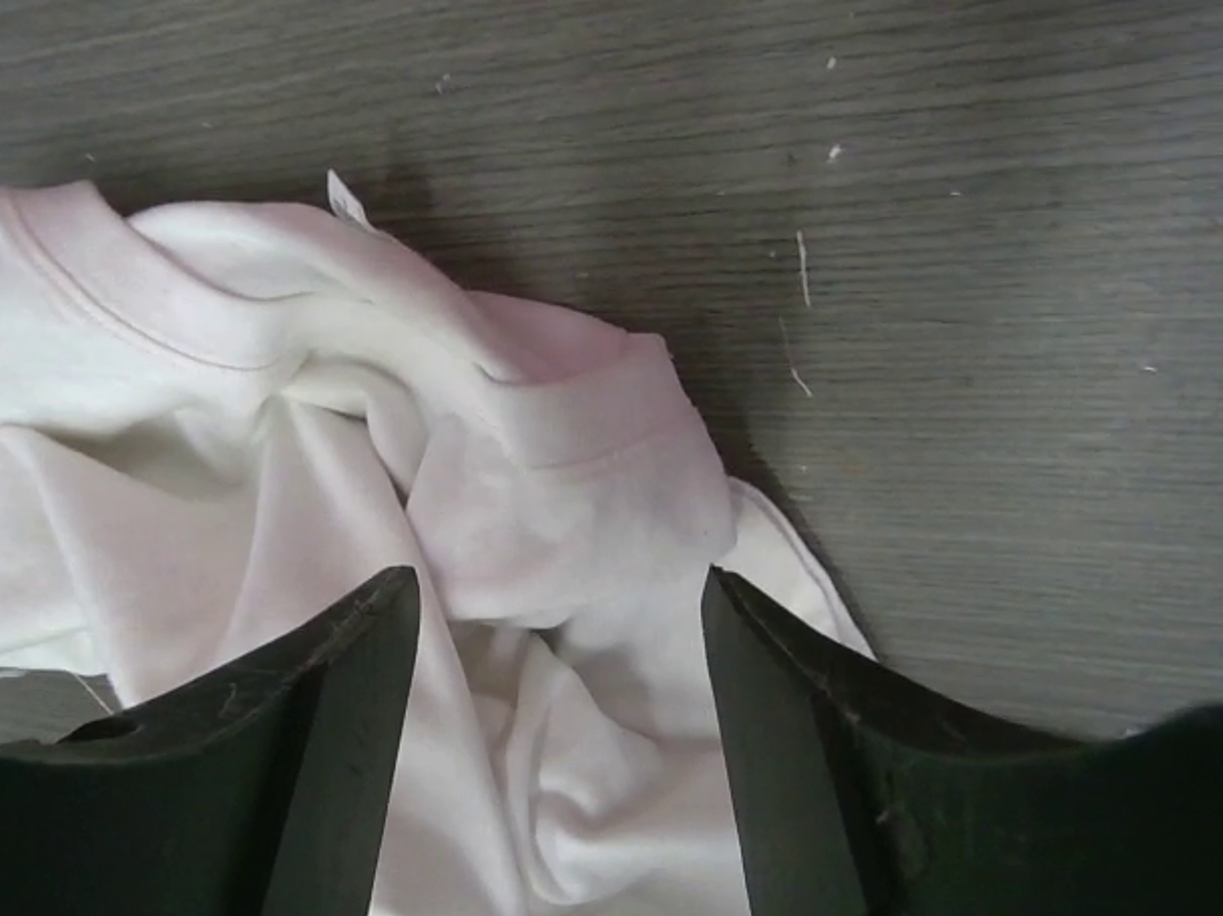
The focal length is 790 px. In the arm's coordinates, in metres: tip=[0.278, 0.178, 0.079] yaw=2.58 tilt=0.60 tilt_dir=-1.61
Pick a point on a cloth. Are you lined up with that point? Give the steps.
Cloth: pixel (215, 412)
Spot straight below the gripper: (602, 527)
Gap right in the image ~ -0.114 m
Gap up in the image ~ 0.014 m
Image right, in the arm's axes = (cos(yaw), sin(yaw)) = (cos(2.58), sin(2.58)) = (-0.846, 0.533)
Image up, in the arm's axes = (-sin(yaw), cos(yaw)) = (-0.533, -0.846)
Move = gap right * image right + gap up * image up = -0.114 * (-0.846, 0.533) + 0.014 * (-0.533, -0.846) = (0.089, -0.073) m
Target = tip + move = (0.278, 0.178) + (0.089, -0.073) = (0.367, 0.105) m
Length of the move = sqrt(0.089**2 + (-0.073)**2) = 0.115 m
Lined up (within 0.02 m)? 0.115 >= 0.02, so no
